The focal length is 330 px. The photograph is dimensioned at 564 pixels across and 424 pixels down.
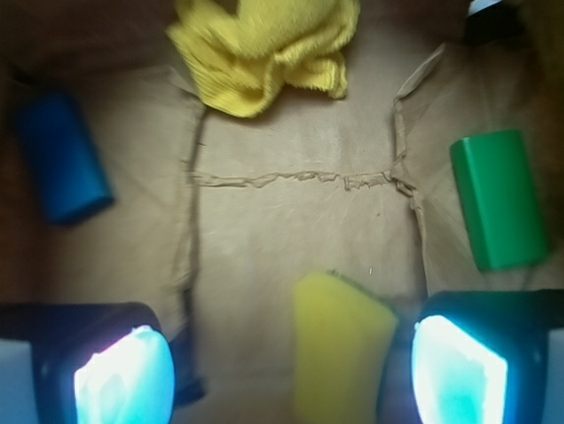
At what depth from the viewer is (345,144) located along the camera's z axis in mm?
167

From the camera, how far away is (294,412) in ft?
0.495

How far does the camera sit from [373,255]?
0.527ft

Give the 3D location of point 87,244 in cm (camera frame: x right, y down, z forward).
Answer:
(-9.9, 1.6, 15.9)

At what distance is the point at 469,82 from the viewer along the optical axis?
0.533ft

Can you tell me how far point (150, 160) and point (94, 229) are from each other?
4.5 centimetres

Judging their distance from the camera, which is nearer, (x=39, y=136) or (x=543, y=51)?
(x=543, y=51)

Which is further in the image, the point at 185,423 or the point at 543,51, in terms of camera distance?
the point at 185,423

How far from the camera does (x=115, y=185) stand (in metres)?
0.163

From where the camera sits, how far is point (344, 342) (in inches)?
5.83

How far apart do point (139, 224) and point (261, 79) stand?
92mm

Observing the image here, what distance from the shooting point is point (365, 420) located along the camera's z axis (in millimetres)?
144

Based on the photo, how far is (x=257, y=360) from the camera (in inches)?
6.05

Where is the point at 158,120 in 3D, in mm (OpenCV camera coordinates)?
(-64, -47, 166)

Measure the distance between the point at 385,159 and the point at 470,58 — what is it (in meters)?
0.069

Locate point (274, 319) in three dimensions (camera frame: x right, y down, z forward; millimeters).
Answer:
(-4, 52, 156)

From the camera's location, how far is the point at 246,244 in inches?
6.34

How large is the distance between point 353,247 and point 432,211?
0.139 ft

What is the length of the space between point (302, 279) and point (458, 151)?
97mm

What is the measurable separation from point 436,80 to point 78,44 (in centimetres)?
18.6
